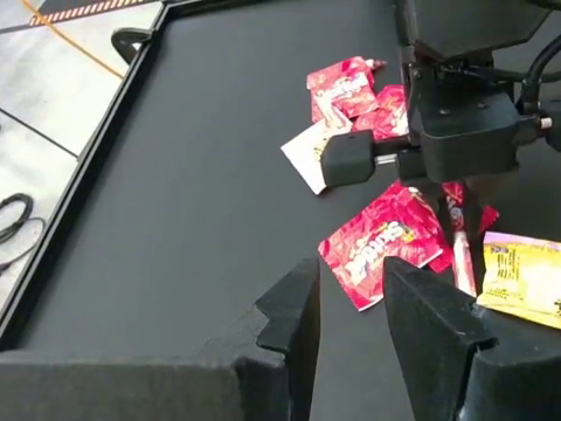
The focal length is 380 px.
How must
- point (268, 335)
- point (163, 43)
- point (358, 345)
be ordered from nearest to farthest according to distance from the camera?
point (268, 335)
point (358, 345)
point (163, 43)

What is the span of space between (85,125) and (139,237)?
6.681 ft

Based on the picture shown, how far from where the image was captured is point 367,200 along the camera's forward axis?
347 mm

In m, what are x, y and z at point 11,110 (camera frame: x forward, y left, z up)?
(2.583, 1.717, 0.640)

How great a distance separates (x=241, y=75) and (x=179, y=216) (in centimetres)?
21.2

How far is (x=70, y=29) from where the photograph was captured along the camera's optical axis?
283.5 centimetres

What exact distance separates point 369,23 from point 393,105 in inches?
5.98

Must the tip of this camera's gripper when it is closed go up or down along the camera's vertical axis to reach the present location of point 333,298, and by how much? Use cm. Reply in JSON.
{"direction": "down", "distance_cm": 5.4}

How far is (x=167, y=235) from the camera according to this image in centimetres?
41.7

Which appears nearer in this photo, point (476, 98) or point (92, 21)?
point (476, 98)

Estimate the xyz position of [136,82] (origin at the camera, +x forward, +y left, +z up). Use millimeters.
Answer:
(576, 210, 187)

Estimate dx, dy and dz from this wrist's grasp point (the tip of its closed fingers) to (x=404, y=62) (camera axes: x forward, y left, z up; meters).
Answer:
(0.136, -0.062, 0.118)

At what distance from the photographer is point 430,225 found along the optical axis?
11.98 inches

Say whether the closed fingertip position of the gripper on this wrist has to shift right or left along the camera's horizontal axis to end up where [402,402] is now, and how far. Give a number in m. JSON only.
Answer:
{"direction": "right", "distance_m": 0.066}

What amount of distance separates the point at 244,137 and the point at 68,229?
0.239 metres

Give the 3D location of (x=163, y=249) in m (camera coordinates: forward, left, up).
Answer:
(0.408, 0.122, -0.041)

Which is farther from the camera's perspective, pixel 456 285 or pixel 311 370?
pixel 456 285

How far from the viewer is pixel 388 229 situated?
317mm

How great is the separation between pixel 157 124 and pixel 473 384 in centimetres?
52.4

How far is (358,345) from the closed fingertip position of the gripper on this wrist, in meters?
0.203

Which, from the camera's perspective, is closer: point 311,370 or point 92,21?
point 311,370

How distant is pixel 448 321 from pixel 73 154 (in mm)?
2319

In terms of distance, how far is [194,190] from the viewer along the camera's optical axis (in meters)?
0.435

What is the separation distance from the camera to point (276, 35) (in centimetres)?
52.4

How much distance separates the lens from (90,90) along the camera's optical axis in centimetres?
235.7

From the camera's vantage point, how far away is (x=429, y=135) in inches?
7.91

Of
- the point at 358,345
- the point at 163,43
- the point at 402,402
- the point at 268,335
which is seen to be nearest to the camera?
the point at 268,335
